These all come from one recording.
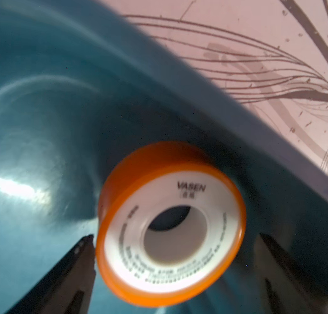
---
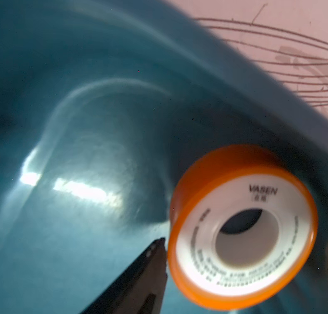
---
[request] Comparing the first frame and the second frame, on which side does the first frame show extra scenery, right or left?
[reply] right
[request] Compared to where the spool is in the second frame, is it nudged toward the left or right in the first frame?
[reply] left
